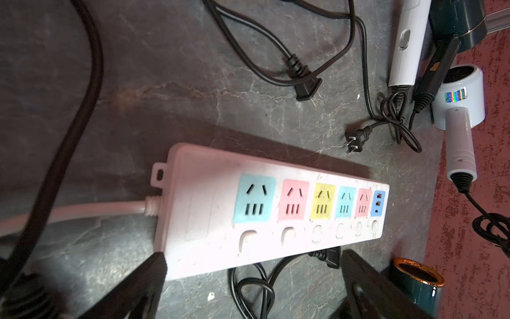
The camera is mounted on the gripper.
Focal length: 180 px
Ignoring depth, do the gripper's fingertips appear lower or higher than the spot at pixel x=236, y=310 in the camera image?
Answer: higher
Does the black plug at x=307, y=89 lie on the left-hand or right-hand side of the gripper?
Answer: right
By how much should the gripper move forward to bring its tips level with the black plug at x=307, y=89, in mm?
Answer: approximately 123 mm
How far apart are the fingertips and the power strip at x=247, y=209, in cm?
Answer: approximately 4.1 cm
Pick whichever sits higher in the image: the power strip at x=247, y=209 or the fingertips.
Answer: the power strip at x=247, y=209
